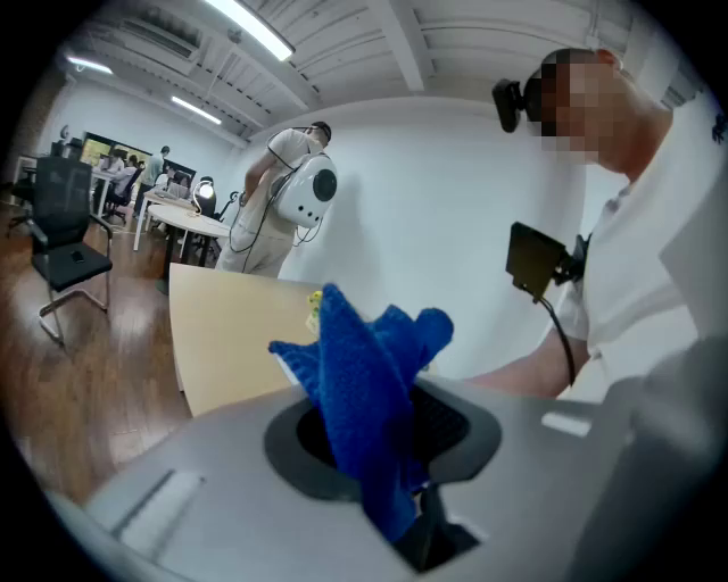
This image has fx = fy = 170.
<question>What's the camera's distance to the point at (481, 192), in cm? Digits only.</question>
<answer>80.2</answer>
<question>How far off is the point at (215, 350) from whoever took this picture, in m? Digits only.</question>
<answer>0.349</answer>
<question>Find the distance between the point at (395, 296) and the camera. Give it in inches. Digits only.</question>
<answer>40.6</answer>
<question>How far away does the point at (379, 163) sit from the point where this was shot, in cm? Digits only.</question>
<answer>112.4</answer>
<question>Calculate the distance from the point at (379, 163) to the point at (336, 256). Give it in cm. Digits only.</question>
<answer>79.1</answer>
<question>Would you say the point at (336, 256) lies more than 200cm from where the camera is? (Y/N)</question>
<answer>N</answer>
